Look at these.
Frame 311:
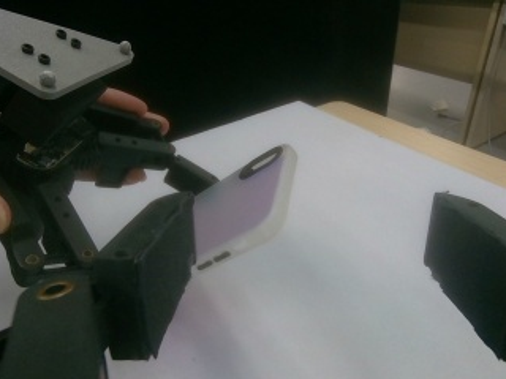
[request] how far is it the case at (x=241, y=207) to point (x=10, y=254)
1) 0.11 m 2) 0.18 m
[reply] 1
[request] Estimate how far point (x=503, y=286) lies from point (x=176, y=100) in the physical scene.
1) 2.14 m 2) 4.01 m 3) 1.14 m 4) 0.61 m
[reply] 3
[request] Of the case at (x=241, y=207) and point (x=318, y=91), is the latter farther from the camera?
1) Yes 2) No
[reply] 1
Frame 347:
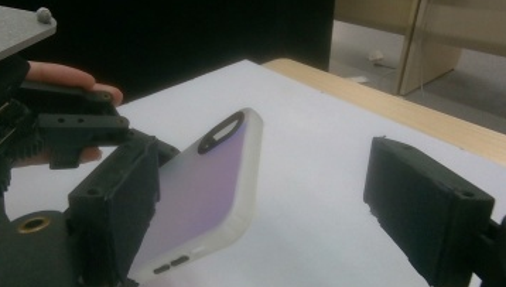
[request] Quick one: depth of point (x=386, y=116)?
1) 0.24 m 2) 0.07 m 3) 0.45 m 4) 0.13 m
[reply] 3
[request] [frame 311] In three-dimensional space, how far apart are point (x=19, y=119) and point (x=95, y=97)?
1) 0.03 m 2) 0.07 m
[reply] 1
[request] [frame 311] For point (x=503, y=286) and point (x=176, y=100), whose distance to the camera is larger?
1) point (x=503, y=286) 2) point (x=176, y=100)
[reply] 2
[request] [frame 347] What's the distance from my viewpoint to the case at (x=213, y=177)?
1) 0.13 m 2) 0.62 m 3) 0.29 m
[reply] 1
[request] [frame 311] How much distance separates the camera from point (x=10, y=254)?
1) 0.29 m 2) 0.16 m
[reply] 2
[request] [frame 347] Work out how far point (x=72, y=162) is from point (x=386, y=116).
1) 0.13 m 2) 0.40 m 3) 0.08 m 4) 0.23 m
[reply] 2
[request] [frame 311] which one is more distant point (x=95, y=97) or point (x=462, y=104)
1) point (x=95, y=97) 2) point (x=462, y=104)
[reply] 2
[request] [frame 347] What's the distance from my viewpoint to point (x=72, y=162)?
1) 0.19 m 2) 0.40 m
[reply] 1
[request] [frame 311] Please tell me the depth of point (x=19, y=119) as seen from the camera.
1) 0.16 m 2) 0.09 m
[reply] 1
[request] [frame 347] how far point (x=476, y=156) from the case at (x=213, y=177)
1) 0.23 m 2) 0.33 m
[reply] 2
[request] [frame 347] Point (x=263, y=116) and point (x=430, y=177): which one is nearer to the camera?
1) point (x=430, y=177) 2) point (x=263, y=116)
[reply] 1
